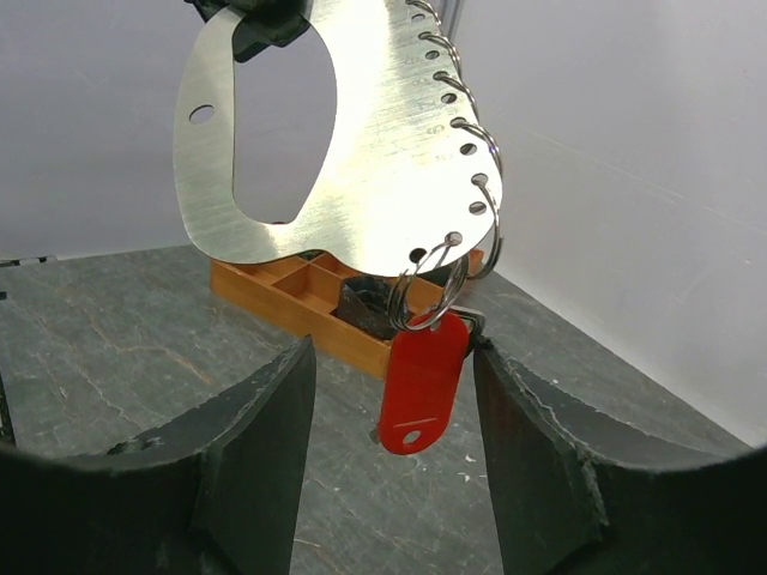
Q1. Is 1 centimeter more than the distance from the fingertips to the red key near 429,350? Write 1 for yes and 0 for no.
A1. 0

